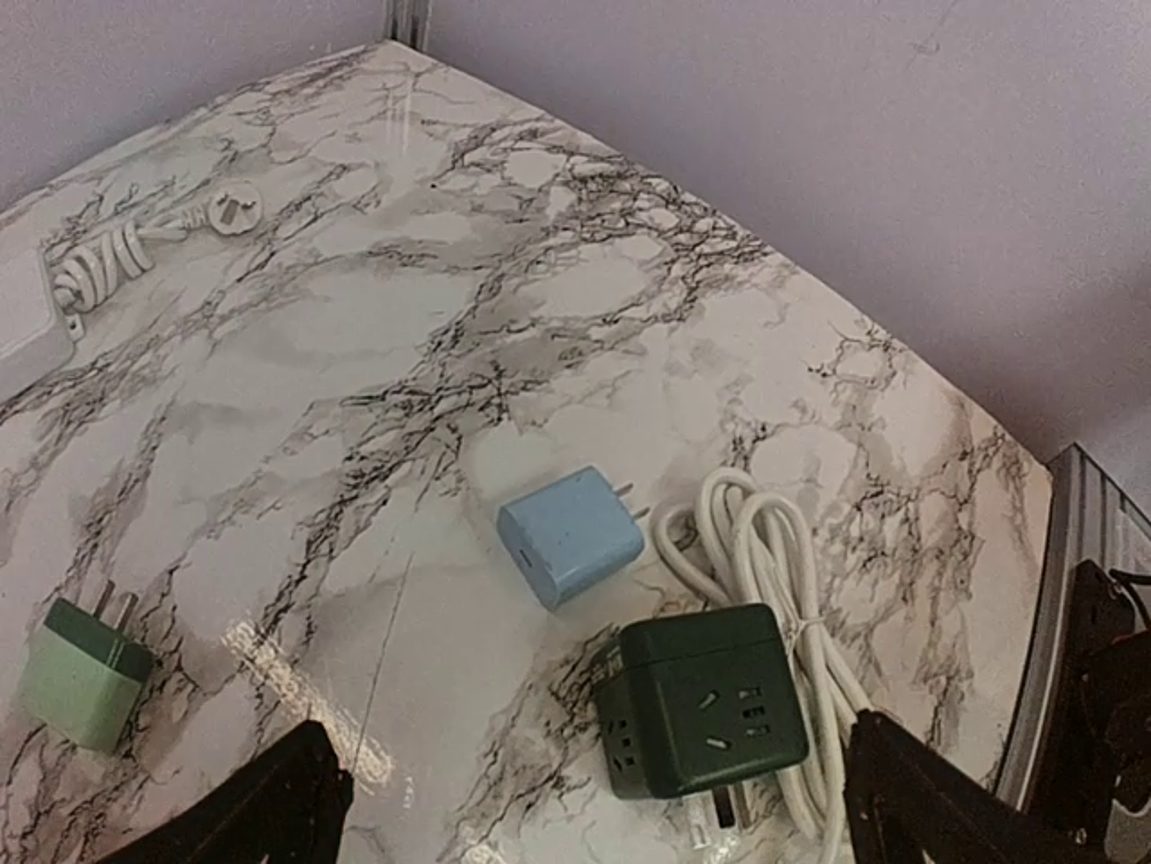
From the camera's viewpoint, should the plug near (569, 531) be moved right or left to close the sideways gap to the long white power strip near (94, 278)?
Left.
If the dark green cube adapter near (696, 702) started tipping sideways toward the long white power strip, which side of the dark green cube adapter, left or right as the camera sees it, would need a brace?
Left.
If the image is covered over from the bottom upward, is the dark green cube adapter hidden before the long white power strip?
Yes.
